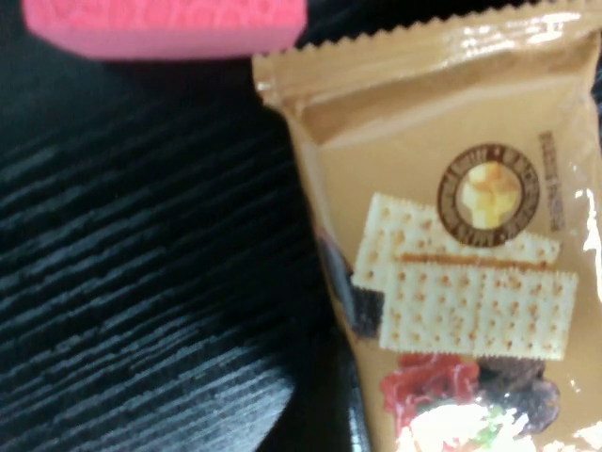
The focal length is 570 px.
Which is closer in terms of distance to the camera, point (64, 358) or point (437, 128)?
point (437, 128)

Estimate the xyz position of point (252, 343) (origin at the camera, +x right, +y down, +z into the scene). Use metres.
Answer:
(-0.010, 0.024, 0.123)

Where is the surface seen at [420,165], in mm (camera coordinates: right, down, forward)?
(21, -12, 98)

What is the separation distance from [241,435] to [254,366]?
0.016m

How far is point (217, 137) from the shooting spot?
114 millimetres

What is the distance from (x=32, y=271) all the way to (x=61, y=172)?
2.1 centimetres

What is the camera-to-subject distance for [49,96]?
111 mm

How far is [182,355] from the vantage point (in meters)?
0.122

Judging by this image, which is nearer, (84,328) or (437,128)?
(437,128)

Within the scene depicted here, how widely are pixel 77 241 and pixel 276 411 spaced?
5.6cm

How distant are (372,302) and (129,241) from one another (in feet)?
0.169

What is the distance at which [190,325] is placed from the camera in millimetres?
121

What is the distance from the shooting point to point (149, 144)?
0.114 metres

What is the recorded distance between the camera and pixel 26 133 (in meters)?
0.111

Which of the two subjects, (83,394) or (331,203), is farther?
(83,394)

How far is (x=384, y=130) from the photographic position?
0.097m

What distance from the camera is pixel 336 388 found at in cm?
8.8
